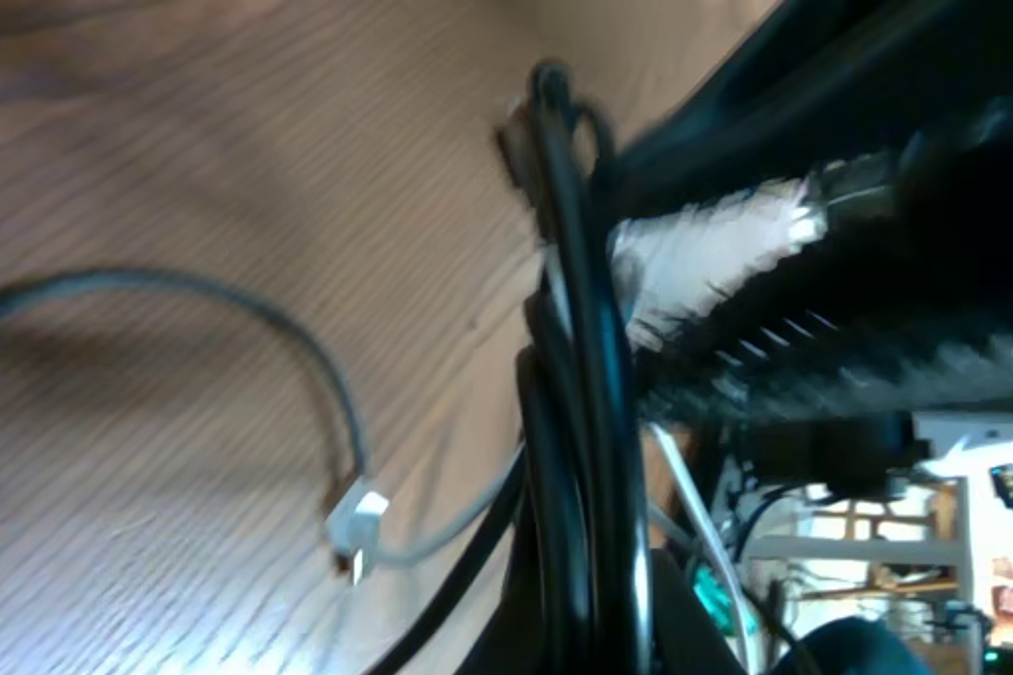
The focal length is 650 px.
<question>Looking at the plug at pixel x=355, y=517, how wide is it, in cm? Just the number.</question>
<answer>2.2</answer>
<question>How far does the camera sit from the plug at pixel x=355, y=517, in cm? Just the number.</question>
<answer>26.3</answer>
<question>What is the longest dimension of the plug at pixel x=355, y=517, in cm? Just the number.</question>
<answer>3.6</answer>
